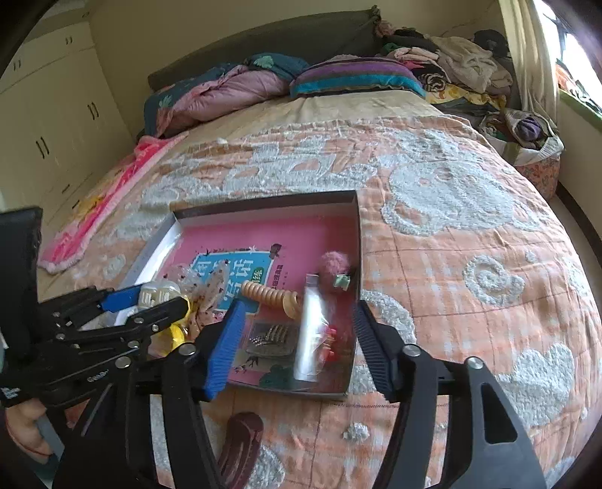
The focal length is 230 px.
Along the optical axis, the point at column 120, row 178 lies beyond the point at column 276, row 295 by 0.506m.
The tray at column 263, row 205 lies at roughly 0.313m from the camera.
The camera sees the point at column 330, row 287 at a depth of 0.199m.
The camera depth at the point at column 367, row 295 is 0.211m.
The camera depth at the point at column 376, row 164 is 0.376m.
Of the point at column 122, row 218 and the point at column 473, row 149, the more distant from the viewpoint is the point at column 122, row 218.
